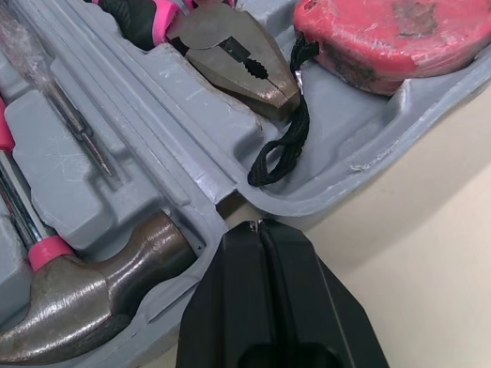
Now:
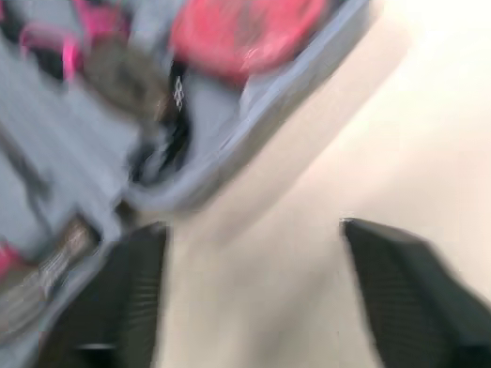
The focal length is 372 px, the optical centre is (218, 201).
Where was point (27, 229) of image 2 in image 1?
[87, 220]
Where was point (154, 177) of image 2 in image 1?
[259, 180]
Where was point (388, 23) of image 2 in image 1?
out of view
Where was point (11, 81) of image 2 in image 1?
[81, 30]
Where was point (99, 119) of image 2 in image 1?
[199, 96]
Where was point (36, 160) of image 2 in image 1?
[104, 131]
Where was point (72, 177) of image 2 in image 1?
[159, 161]
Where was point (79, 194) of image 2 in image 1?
[165, 184]
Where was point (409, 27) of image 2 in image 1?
out of view
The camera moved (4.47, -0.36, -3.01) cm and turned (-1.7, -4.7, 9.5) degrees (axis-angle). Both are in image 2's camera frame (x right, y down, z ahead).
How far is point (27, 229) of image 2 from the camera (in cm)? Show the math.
Same point in image 1: (87, 220)
Lens distortion: small
Without the rotation = (87, 220) rotated by (1.7, 4.7, -9.5) degrees = (124, 227)
Disparity in x = 124 - 27 = 97 px
Pixels from centre = 124 - 218 = -94 px
Depth = (focal length × move right - pixels from centre × move ahead) / disparity = (372 × 4.47 - (-94) × (-3.01)) / 97 = (1662.84 - 282.94) / 97 = 1379.9 / 97 = 14.2 cm
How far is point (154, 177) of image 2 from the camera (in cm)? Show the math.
Same point in image 1: (259, 180)
Lens distortion: small
Without the rotation = (259, 180) rotated by (1.7, 4.7, -9.5) degrees = (285, 159)
Disparity in x = 285 - 154 = 131 px
Pixels from centre = 285 - 218 = 67 px
Depth = (focal length × move right - pixels from centre × move ahead) / disparity = (372 × 4.47 - 67 × (-3.01)) / 131 = (1662.84 - (-201.67)) / 131 = 1864.51 / 131 = 14.2 cm
